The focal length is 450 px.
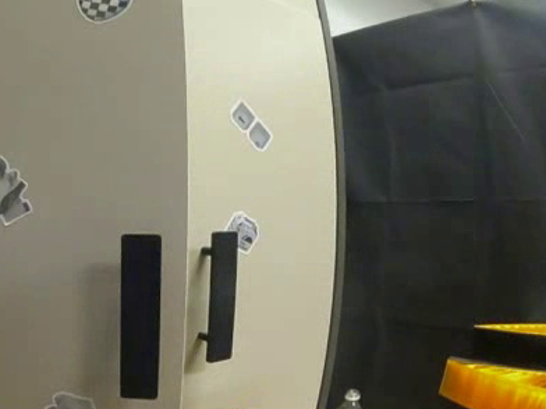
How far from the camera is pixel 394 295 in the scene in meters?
1.256

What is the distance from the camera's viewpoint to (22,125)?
299 millimetres

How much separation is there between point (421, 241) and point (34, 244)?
1121 mm

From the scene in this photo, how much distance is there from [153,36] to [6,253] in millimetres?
224

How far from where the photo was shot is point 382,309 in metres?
1.270

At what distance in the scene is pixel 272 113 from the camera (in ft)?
1.684

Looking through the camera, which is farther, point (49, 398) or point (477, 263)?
point (477, 263)

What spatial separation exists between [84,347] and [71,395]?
5.2 centimetres

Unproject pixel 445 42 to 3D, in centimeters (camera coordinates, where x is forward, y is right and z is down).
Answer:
(121.0, 56.4, -53.4)

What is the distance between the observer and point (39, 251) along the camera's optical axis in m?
0.298

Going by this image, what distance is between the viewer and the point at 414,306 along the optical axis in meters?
1.216

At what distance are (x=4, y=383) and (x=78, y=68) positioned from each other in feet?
0.990

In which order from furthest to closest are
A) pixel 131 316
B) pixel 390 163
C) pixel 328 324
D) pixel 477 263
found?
pixel 390 163
pixel 477 263
pixel 328 324
pixel 131 316

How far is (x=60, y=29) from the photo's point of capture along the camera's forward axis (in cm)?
30.2

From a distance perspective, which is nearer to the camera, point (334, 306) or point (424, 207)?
point (334, 306)

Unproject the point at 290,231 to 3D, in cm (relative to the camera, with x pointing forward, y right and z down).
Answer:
(52.3, 2.1, 3.5)

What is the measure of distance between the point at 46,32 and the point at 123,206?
0.177 meters

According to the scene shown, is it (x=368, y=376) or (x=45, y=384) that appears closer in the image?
(x=45, y=384)

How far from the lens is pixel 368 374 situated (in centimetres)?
125.2

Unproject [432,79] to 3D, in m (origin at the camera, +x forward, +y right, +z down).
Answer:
(1.243, 0.507, -0.407)

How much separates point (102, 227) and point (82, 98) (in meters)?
0.113

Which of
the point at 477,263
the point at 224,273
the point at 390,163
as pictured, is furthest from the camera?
the point at 390,163

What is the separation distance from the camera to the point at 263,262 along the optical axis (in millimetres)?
493
